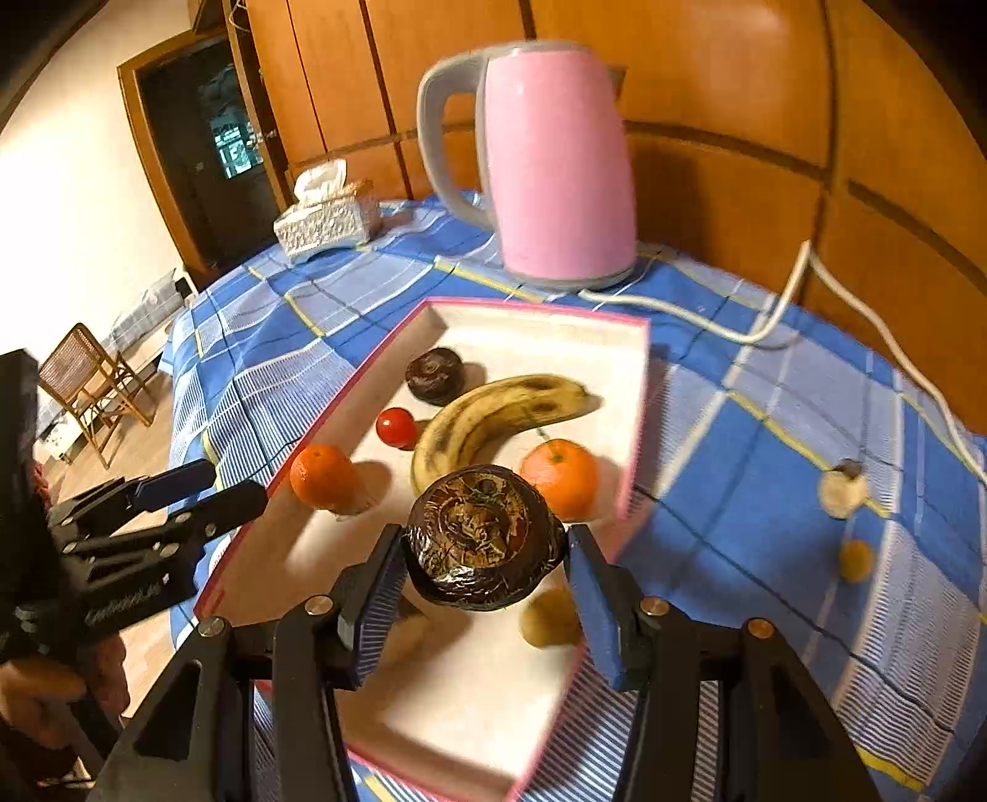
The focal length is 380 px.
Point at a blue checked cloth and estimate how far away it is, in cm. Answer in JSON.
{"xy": [735, 538], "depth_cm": 16.8}
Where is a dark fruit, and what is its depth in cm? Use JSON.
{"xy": [437, 377], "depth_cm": 24.6}
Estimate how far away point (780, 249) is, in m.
0.29
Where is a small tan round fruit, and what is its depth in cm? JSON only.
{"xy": [549, 619], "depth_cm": 14.0}
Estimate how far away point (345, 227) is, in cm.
53.1
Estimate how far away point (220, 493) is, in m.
0.14
